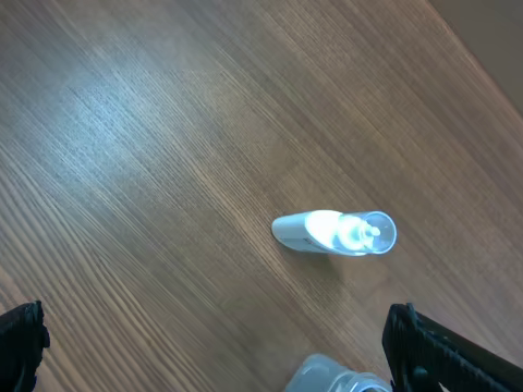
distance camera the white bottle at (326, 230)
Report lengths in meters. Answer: 0.282
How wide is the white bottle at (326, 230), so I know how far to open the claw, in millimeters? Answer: 33
